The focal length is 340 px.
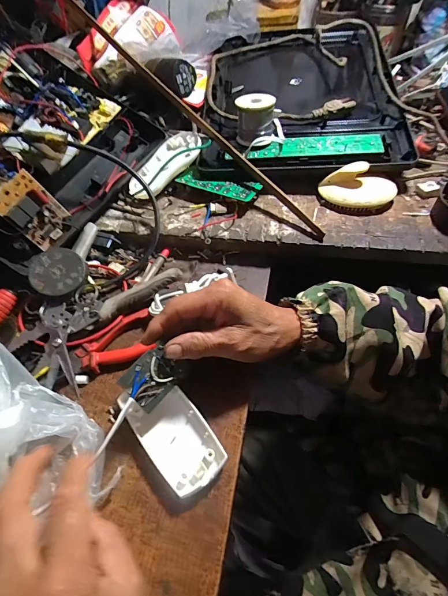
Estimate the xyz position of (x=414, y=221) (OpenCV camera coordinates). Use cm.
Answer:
(23.5, -9.4, 41.4)

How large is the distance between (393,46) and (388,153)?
1.357ft

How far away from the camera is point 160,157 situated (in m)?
0.487

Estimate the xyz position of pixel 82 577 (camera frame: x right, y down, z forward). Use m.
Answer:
(-0.073, 0.145, 0.174)

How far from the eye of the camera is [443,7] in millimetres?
594

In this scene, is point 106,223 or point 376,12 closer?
point 106,223

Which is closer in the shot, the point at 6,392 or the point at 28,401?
the point at 6,392

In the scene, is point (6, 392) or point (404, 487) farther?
point (404, 487)

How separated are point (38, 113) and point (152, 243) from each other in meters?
0.231

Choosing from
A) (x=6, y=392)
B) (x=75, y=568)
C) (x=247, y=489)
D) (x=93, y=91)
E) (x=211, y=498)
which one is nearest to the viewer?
(x=75, y=568)

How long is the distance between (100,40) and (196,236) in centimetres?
42.7

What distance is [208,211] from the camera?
0.445 m

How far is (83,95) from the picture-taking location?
0.471 metres

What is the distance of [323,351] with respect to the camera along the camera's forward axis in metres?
0.326

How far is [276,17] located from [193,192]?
54.4cm

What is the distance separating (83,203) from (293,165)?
284mm

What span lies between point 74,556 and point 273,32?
87.0 cm

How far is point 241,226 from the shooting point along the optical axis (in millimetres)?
429

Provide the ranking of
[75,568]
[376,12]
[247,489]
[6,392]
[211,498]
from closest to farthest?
[75,568]
[6,392]
[211,498]
[247,489]
[376,12]

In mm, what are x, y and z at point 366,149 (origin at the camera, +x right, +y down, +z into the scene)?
(194, -202, 455)

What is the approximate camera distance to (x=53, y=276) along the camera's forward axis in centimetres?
36.8

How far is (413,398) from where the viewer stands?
0.424m

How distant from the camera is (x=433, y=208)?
16.50 inches
